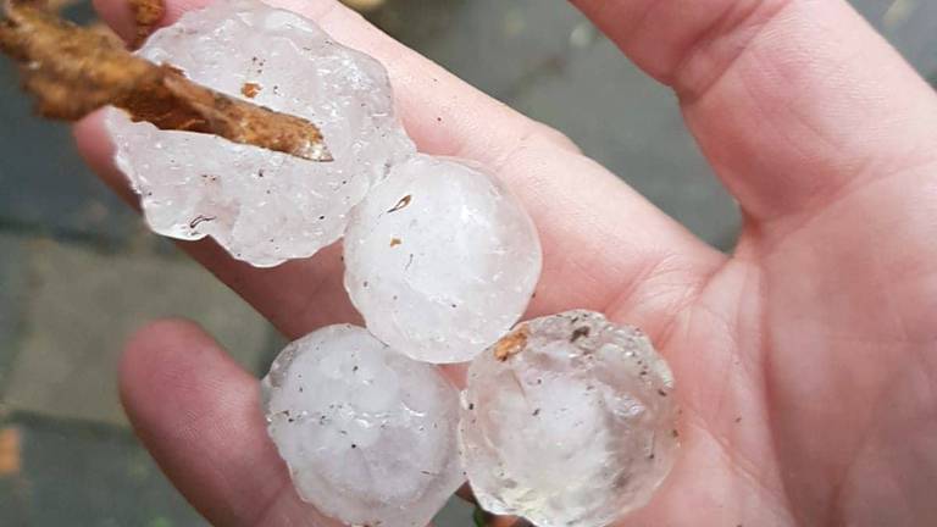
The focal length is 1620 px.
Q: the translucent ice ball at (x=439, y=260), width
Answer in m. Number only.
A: 0.033
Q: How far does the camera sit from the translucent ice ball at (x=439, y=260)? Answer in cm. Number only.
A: 25.5
